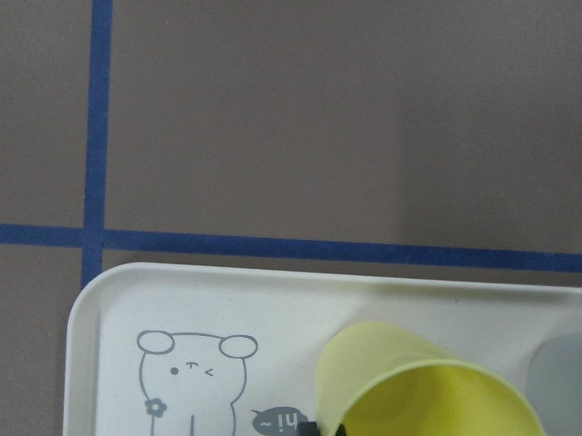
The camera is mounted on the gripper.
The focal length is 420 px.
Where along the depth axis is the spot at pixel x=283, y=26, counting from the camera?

Close to 21.3 cm.

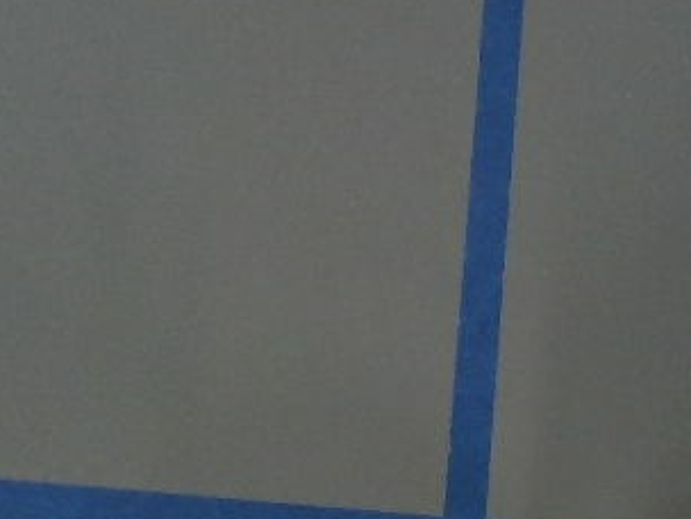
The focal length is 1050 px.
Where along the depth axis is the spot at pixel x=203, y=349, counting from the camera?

Close to 25.0 cm.

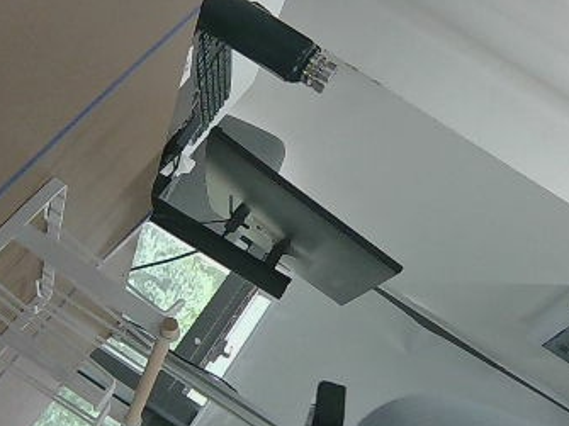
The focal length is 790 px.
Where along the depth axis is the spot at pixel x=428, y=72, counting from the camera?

Close to 251.9 cm.

